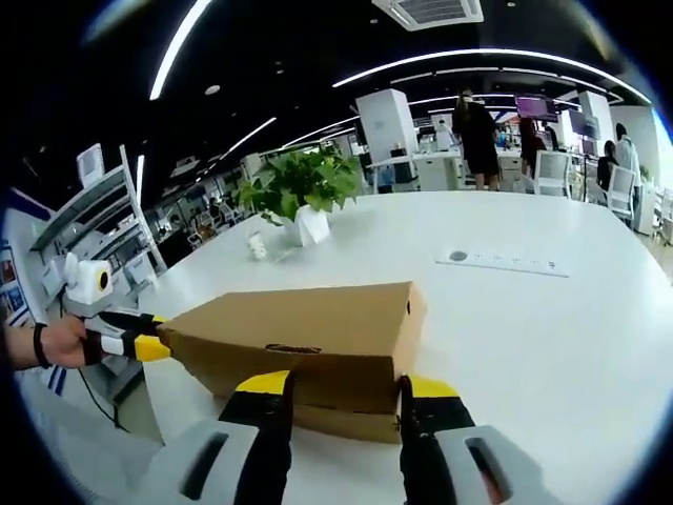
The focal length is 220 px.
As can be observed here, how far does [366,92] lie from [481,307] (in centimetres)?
600.6

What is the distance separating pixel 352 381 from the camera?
11.0 centimetres

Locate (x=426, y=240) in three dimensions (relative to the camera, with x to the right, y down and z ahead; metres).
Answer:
(0.200, -0.073, 0.517)

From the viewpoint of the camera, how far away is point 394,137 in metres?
4.598

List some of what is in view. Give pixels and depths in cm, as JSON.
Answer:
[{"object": "flat white strip", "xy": [503, 263], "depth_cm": 35.1}, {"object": "box", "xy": [305, 326], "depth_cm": 15.1}]

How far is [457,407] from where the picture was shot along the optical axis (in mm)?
69

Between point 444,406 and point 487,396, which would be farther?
point 487,396

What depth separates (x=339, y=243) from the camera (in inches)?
25.29

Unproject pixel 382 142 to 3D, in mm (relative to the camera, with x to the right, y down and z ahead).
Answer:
(921, -3164, 4798)

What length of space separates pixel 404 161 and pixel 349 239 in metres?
3.127

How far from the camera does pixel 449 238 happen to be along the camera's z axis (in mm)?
493

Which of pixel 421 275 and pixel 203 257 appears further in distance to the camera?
pixel 203 257

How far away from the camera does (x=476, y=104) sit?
161.5 cm

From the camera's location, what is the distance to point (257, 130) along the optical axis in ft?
14.848

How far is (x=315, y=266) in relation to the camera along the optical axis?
0.548 m

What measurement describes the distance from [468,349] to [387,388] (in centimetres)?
19.0

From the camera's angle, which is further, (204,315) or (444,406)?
(204,315)

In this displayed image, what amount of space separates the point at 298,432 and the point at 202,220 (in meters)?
6.107
